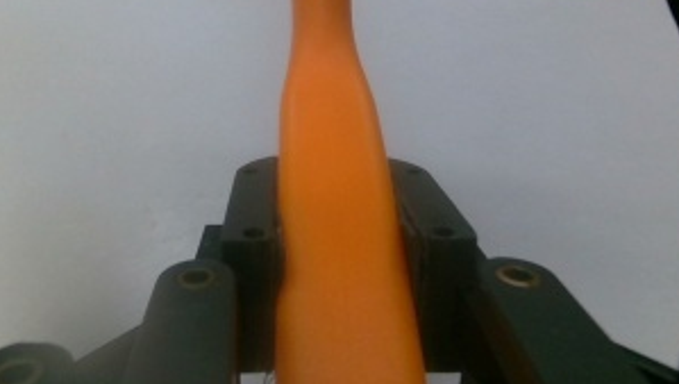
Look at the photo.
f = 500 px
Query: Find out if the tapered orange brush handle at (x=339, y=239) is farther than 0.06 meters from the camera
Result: Yes
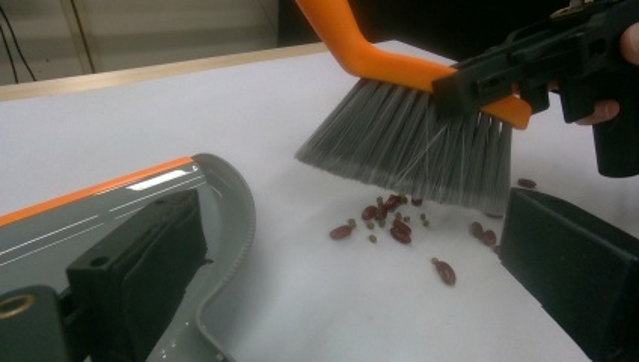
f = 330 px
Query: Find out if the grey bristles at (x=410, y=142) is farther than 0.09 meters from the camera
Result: Yes
